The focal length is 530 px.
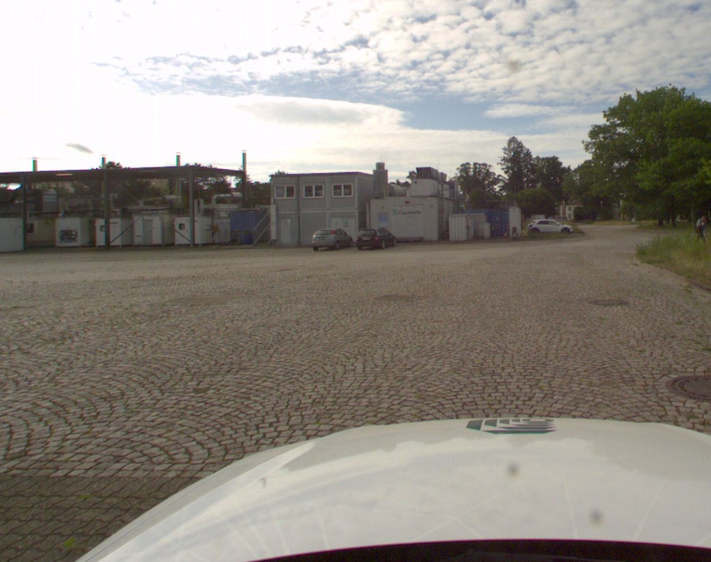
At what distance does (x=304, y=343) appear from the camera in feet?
24.5

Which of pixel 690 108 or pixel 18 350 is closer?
pixel 18 350

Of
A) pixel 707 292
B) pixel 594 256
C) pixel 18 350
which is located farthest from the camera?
pixel 594 256

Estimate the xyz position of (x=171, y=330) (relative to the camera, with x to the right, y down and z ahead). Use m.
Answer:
(-2.50, 0.66, 8.96)

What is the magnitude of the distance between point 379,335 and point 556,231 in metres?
45.7

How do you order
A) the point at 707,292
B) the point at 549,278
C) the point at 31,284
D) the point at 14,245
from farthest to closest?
the point at 14,245, the point at 31,284, the point at 549,278, the point at 707,292

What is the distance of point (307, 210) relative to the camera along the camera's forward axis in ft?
151

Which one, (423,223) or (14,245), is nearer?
(423,223)

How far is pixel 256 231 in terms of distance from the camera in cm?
5086

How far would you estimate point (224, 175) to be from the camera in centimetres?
5453

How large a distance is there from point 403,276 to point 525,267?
4658mm

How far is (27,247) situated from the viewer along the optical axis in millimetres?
58742

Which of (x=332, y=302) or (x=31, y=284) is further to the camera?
(x=31, y=284)

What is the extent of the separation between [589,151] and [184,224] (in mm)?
47116

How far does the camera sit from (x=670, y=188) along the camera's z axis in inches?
2088

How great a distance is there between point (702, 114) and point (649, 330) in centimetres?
5379

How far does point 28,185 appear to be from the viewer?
199 ft

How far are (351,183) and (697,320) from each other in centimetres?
3861

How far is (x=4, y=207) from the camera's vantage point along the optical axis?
202 ft

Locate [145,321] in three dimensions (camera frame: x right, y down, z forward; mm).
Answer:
(-3181, 570, 10035)

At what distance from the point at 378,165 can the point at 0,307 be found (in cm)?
3307

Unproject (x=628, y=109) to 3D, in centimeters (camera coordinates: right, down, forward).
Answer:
(3257, -2029, 5684)

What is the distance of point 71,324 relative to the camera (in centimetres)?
1007
